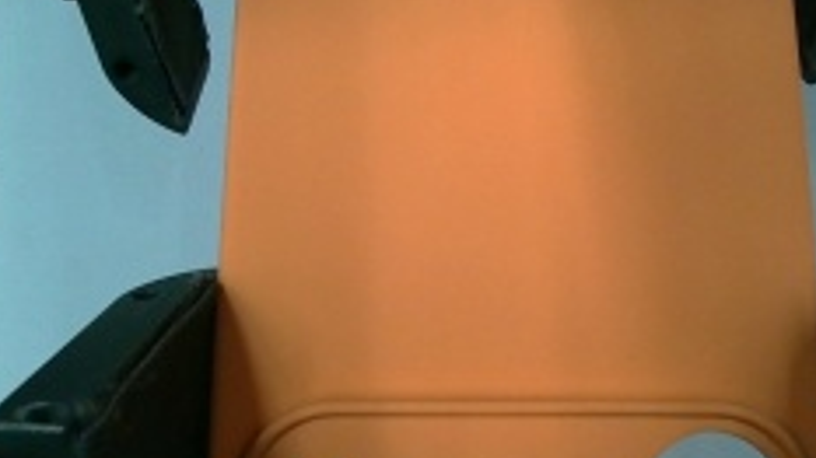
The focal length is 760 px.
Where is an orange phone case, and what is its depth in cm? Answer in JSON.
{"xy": [523, 281], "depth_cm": 8.3}
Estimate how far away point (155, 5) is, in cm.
10.0
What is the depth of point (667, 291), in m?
0.083
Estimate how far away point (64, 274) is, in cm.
16.4
